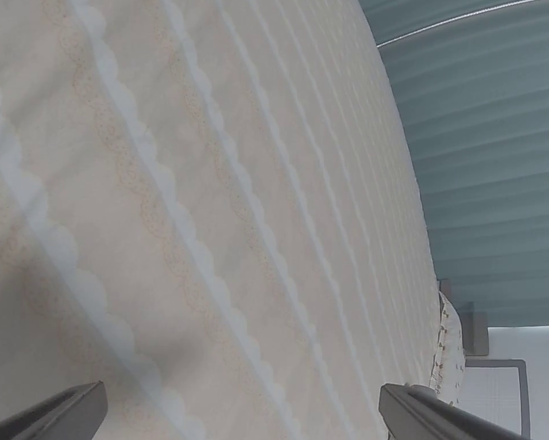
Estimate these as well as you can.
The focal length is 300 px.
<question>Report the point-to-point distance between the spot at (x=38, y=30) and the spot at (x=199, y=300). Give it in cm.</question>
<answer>19.3cm</answer>
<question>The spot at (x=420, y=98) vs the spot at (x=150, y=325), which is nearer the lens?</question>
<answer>the spot at (x=150, y=325)</answer>
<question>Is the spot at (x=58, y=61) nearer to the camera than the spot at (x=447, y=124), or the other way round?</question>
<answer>the spot at (x=58, y=61)</answer>
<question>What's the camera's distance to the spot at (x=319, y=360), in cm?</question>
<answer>30.8cm</answer>
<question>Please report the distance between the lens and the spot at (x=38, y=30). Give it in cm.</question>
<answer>12.0cm</answer>
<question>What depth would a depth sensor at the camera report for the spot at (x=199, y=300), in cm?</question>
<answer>18.9cm</answer>
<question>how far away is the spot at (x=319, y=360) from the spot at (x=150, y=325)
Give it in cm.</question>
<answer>21.7cm</answer>
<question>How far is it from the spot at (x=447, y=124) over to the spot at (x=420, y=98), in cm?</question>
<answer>18.0cm</answer>
